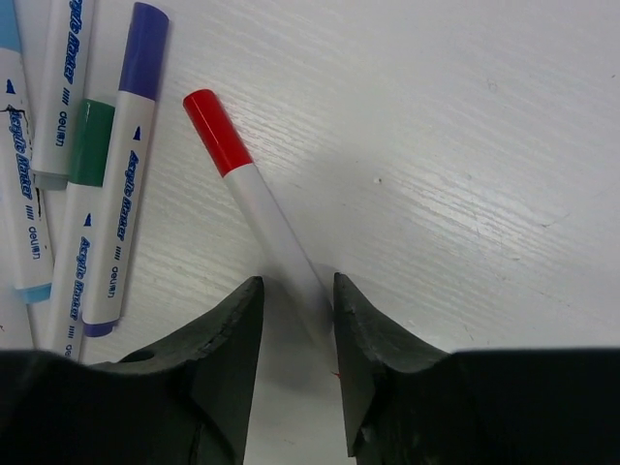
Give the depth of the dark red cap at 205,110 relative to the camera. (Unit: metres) approx. 0.136 metres
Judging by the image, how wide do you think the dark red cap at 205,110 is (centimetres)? approx. 1.2 centimetres
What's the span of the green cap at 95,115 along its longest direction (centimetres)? approx. 3.0 centimetres
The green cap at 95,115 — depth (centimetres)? approx. 13.5 centimetres
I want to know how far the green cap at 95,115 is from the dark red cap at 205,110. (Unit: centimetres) approx. 3.9 centimetres
